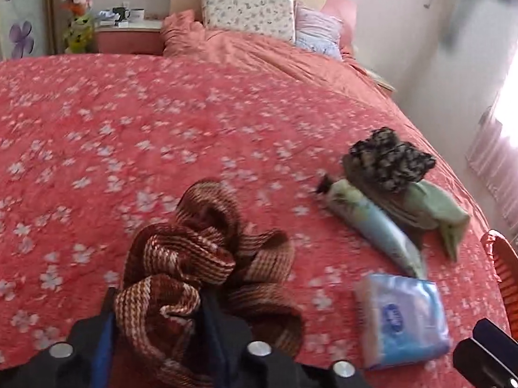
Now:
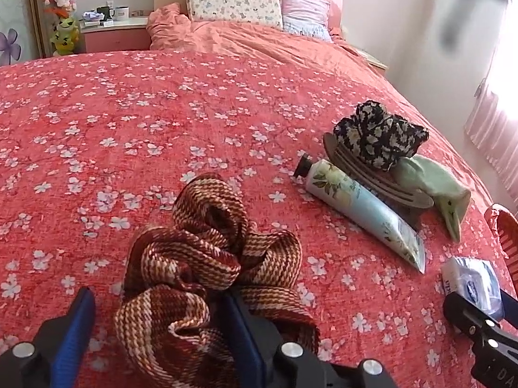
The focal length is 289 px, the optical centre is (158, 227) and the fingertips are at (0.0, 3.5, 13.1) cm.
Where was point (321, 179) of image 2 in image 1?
[340, 197]
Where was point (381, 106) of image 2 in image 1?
[395, 132]
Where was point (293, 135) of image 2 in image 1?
[313, 153]
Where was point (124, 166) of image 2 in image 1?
[162, 170]
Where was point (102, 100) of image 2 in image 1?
[134, 103]
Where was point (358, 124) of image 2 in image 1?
[373, 148]
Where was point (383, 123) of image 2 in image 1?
[396, 149]
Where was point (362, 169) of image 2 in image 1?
[375, 190]
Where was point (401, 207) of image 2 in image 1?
[407, 227]
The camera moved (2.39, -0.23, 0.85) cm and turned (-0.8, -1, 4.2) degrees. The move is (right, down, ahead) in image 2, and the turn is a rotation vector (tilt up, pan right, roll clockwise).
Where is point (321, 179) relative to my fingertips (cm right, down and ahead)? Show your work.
Match in image 1: (340, 197)
Lens distortion: too large to triangulate
Depth by eye ≈ 15.3 cm
Right of the camera ≈ 9.9 cm
Down from the camera ≈ -3.0 cm
From the fingertips = (right, down, depth) - fingertips = (9.9, -3.0, 15.3) - (0.0, 3.5, 13.1) = (9.9, -6.5, 2.2) cm
Between the fingers? no
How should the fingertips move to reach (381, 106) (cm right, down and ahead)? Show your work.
Match in image 1: (395, 132)
Lens distortion: too large to triangulate
Depth by eye ≈ 16.7 cm
Right of the camera ≈ 18.2 cm
Down from the camera ≈ -10.0 cm
From the fingertips = (right, down, depth) - fingertips = (18.2, -10.0, 16.7) - (0.0, 3.5, 13.1) = (18.2, -13.5, 3.6) cm
Between the fingers? no
